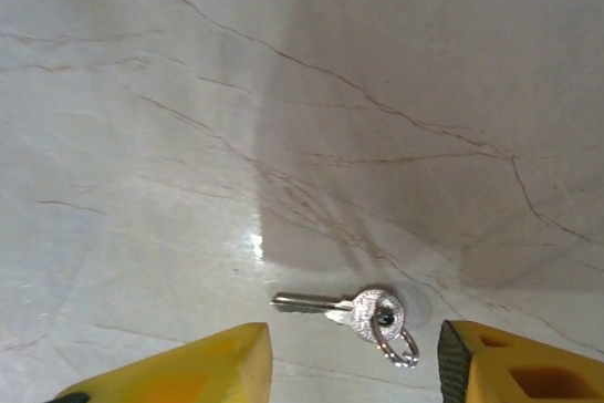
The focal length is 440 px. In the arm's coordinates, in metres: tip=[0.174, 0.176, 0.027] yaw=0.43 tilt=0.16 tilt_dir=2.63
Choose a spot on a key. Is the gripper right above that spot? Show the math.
Key: pixel (349, 309)
Spot straight below the gripper: (362, 295)
Gap right in the picture ≈ -0.003 m
Gap up in the picture ≈ -0.004 m
Picture right, in the arm's axes = (cos(yaw), sin(yaw)) = (cos(0.43), sin(0.43)) = (0.909, 0.417)
Picture up, in the arm's axes = (-sin(yaw), cos(yaw)) = (-0.417, 0.909)
Move = gap right × picture right + gap up × picture up = -0.003 × (0.909, 0.417) + (-0.004) × (-0.417, 0.909) = (-0.001, -0.005) m
Goal = tip + move = (0.174, 0.176) + (-0.001, -0.005) = (0.173, 0.171) m
Distance to move = √((-0.001)² + (-0.005)²) = 0.005 m
Lined up (within 0.02 m)? 0.005 < 0.02, so yes
